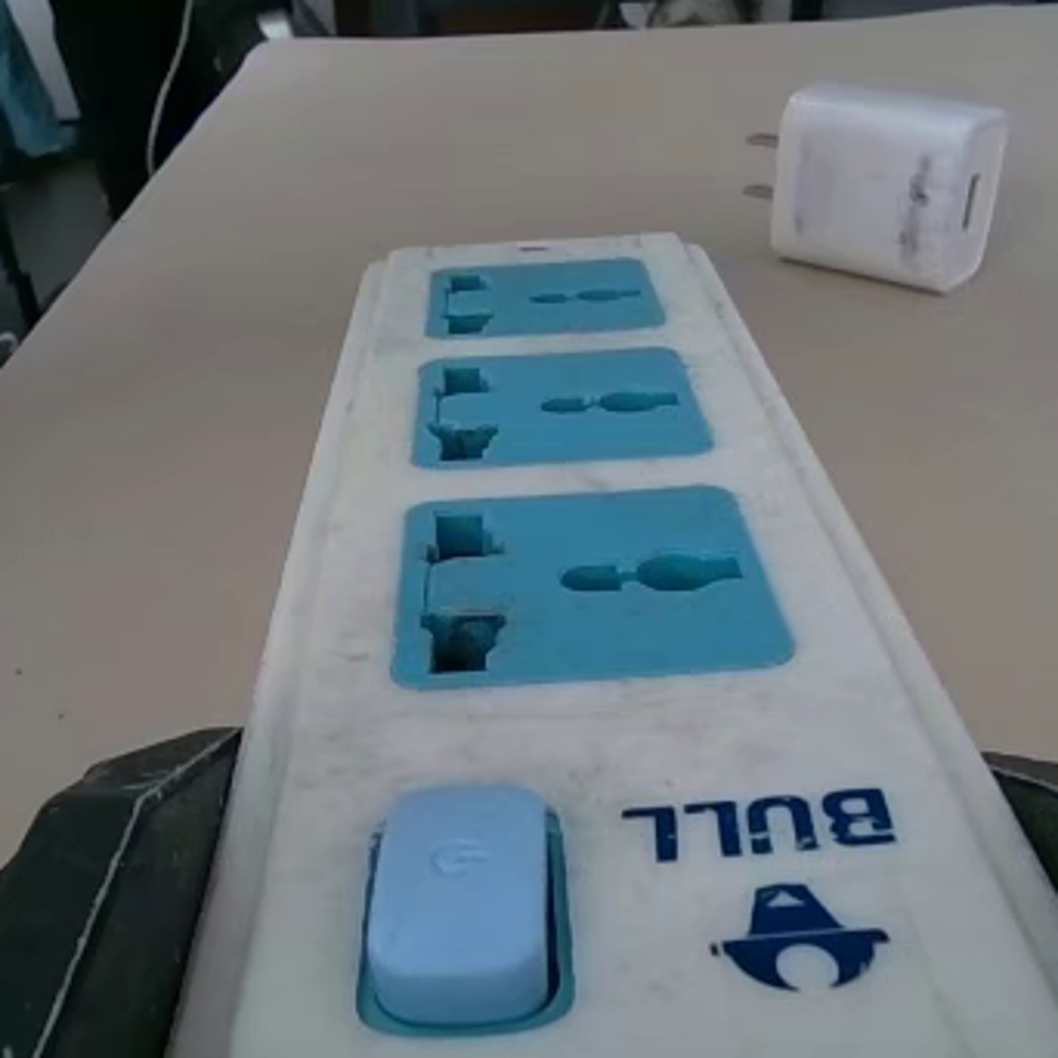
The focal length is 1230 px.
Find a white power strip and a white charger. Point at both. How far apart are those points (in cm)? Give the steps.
White power strip: pixel (815, 1034), depth ~ 6.8 cm
White charger: pixel (883, 193), depth ~ 26.1 cm
Offset across the image ~ 13.8 cm
Depth offset = 26.1 - 6.8 = 19.3 cm
Straight-line distance = sqrt(offset across the image**2 + depth offset**2) = sqrt(13.8**2 + 19.3**2) = 23.7 cm
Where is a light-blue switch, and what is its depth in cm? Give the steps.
Location: (459, 920)
Edge pixels: (369, 906), (549, 906)
Apparent span = 549 - 369 = 180 px
Real span ~ 1.1 cm
Depth = focal length * real span / apparent span = 1230 * 1.1 / 180 = 7.5 cm
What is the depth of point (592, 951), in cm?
7.4
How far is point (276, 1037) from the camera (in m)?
0.07
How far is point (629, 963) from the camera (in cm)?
7.3
